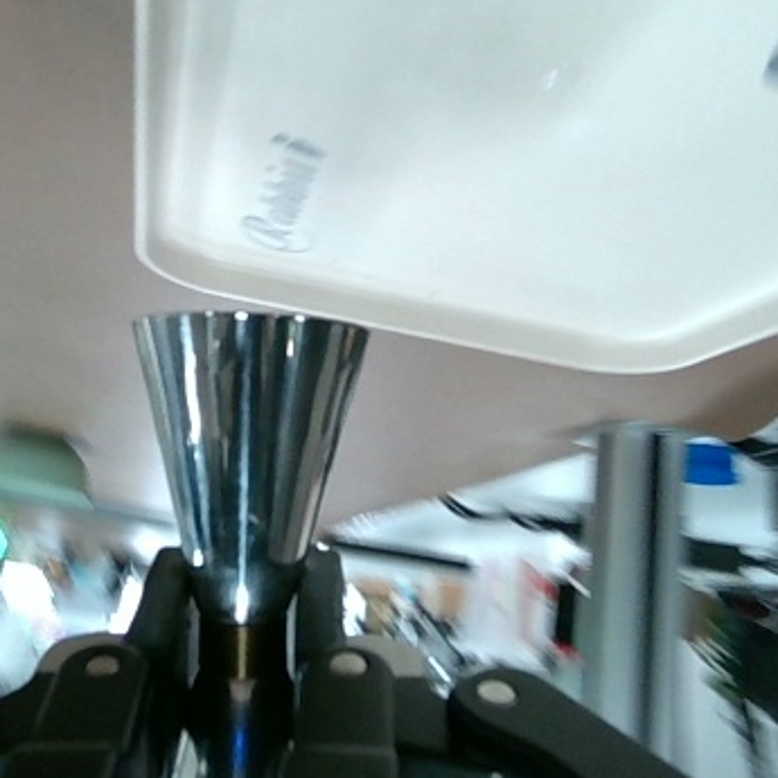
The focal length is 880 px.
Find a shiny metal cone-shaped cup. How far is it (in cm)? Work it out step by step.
Position in the image: (251, 389)
Endpoints: (251, 314), (251, 621)
Size in pixels = 621 - 314 = 307 px
Physical size ~ 4.8 cm
Distance = focal length * physical size / size in pixels = 880 * 4.8 / 307 = 13.8 cm
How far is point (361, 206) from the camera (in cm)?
28.7
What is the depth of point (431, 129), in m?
0.235
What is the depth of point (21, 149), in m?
0.290
